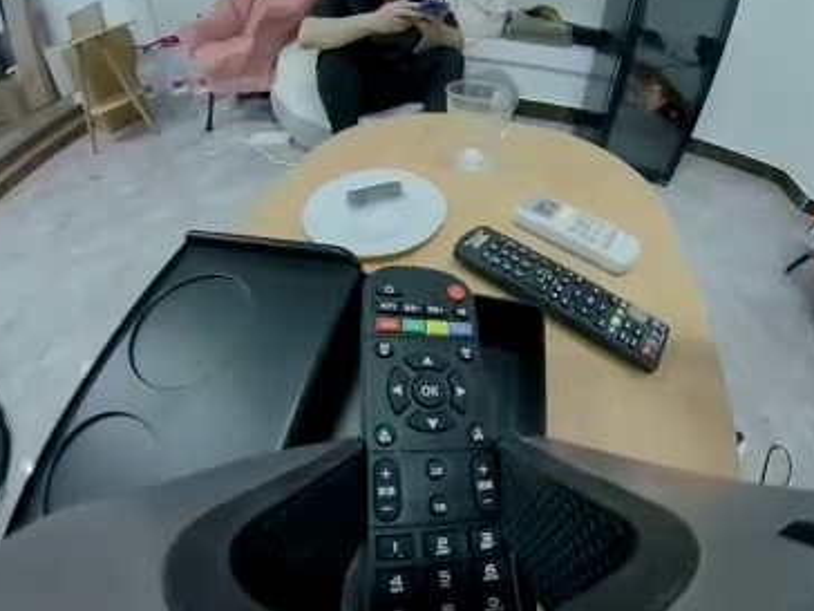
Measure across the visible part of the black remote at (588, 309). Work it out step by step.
Actual size ≈ 19.0 cm
Opposite edges: (462, 238), (663, 351)
Size in the image = sqrt((663 - 462)^2 + (351 - 238)^2) = 231 px
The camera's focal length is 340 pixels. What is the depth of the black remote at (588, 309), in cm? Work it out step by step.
Depth = focal length * actual size / size in the image = 340 * 19.0 / 231 = 28.0 cm
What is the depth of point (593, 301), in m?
0.255
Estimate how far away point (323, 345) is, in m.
0.174
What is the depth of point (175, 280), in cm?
20.0
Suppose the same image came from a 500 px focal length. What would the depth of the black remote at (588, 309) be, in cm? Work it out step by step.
Depth = focal length * actual size / size in the image = 500 * 19.0 / 231 = 41.1 cm
